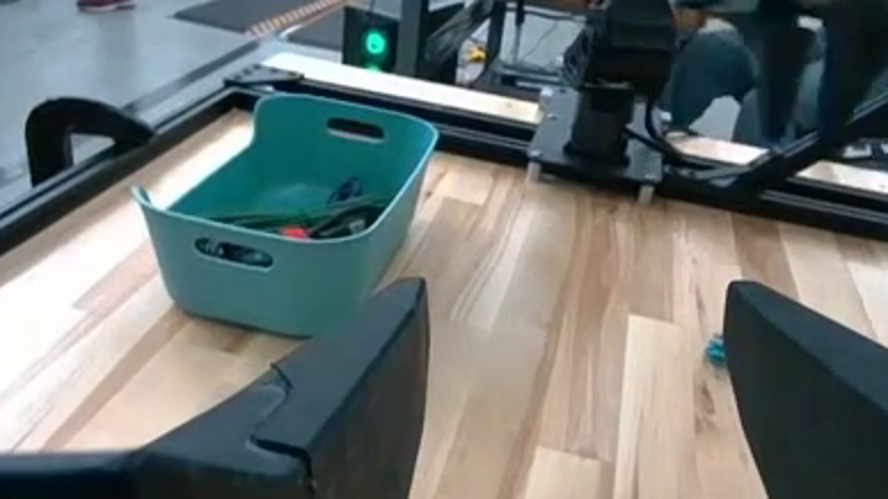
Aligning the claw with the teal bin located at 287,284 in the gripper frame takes 15 cm left and 14 cm down.
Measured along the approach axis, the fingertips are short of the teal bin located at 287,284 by 28 cm.
